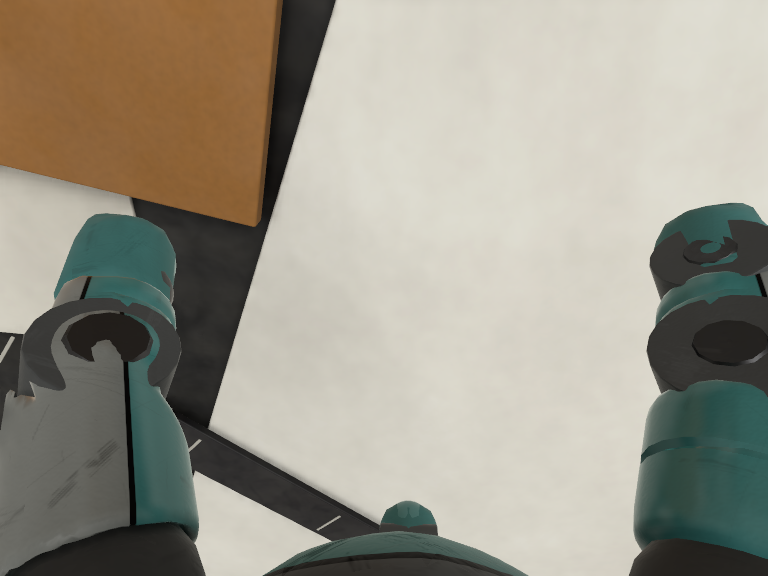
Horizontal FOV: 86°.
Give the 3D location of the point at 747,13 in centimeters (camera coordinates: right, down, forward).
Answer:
(19.2, -14.5, 21.7)

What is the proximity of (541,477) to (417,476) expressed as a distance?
0.13m

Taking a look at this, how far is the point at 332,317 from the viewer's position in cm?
33.1

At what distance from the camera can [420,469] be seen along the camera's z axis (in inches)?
16.81

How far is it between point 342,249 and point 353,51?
126 millimetres

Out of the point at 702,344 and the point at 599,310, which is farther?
the point at 599,310

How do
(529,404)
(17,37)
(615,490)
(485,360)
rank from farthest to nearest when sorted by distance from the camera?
1. (615,490)
2. (529,404)
3. (485,360)
4. (17,37)

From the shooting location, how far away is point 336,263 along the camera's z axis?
1.000ft

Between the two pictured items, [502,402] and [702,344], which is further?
[502,402]

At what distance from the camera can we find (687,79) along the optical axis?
0.23m

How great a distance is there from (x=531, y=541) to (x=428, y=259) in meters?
0.40

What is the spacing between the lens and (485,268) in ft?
0.99

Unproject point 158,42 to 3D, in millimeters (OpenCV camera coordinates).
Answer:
(-124, -135, 225)

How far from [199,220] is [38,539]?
0.28 metres

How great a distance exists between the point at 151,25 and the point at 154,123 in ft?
0.17

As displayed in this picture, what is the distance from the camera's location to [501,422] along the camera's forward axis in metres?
0.39

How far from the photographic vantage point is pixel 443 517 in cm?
47.1

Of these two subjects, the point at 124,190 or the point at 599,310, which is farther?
the point at 599,310

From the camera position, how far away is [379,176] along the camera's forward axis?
0.27 metres

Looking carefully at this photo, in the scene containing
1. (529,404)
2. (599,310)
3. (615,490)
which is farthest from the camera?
(615,490)

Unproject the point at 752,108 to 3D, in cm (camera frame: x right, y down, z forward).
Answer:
(21.5, -10.5, 24.0)

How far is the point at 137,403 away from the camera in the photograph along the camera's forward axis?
0.209 feet

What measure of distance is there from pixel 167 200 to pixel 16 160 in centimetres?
9.5
